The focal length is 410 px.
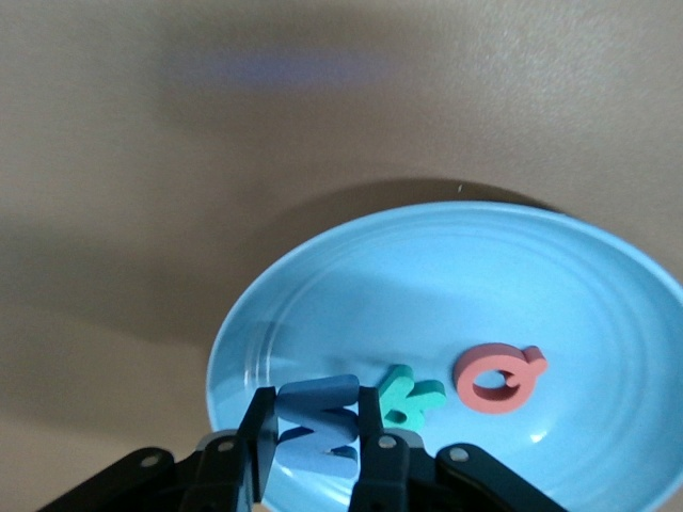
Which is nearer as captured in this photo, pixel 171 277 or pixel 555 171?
pixel 555 171

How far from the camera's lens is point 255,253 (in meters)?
0.167

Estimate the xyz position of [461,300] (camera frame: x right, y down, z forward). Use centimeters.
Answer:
(4.7, 1.7, 16.4)

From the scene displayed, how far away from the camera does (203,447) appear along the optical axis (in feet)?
0.407

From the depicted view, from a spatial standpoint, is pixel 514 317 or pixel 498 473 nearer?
pixel 498 473

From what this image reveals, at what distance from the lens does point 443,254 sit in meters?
0.155

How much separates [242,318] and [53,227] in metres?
0.092

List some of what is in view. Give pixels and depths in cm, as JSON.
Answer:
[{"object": "blue plate", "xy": [598, 321], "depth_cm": 16.0}]

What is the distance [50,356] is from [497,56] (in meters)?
0.238

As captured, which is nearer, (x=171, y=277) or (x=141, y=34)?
(x=141, y=34)

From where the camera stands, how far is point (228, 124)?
0.146m

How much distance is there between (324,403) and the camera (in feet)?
0.483

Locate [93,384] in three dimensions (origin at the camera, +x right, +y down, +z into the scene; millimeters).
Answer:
(-129, 65, 210)

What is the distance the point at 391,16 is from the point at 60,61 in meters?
0.114

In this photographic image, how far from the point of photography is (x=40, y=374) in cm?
21.1

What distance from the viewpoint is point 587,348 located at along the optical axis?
0.546ft

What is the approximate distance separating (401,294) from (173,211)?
96 millimetres

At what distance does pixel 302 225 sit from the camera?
0.525 ft
